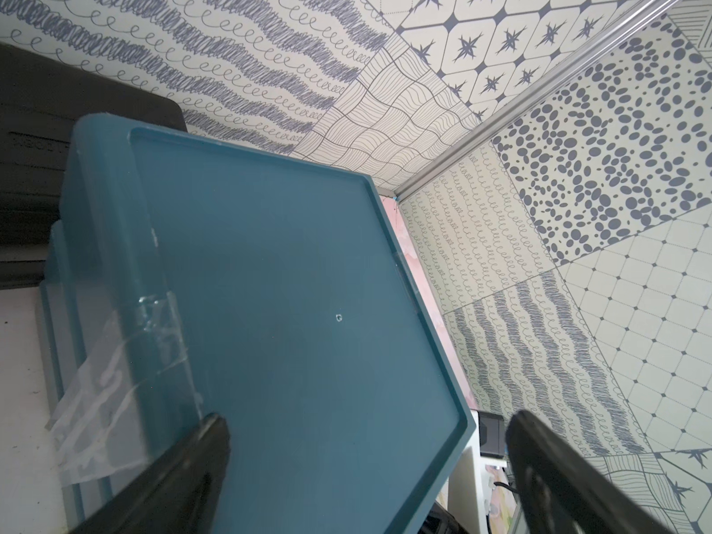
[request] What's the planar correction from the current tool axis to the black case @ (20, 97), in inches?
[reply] Left by 10.8 inches, then up by 3.5 inches
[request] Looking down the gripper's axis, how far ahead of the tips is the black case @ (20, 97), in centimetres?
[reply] About 20.3 centimetres
